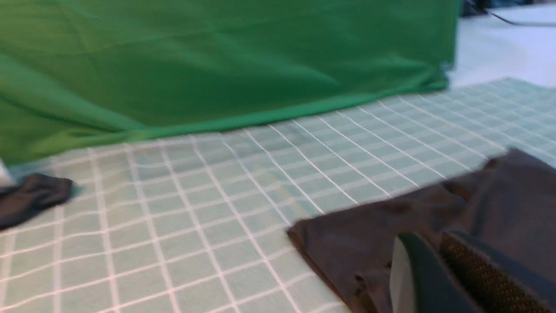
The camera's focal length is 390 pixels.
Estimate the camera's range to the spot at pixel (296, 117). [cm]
~69.4 centimeters
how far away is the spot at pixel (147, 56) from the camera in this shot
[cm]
~58.8 centimeters
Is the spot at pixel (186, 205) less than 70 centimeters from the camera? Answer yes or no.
Yes
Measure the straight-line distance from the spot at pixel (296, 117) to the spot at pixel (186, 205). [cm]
~30.0 centimeters
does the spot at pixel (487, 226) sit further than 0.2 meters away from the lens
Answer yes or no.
Yes
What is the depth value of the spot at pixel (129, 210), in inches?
~18.0 inches
